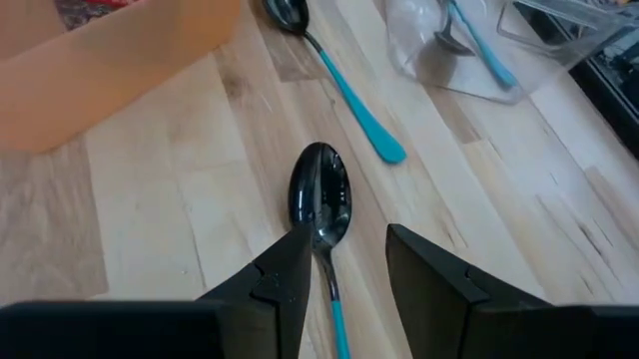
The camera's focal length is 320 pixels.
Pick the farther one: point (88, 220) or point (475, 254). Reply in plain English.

Between point (88, 220) and point (475, 254), the object deeper in the scene is point (475, 254).

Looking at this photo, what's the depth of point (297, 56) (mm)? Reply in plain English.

The z-distance from the camera to point (297, 56) is 268 mm.

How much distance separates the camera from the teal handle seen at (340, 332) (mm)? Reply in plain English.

Along the camera's viewing axis, the teal handle seen at (340, 332) is 178 mm out.

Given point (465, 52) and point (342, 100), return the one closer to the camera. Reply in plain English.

Weighing point (465, 52) against point (342, 100) for camera distance, the nearer is point (342, 100).

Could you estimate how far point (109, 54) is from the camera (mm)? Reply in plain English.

Looking through the camera, point (109, 54) is about 168 mm away.

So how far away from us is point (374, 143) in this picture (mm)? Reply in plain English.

Point (374, 143) has a depth from the camera of 249 mm.

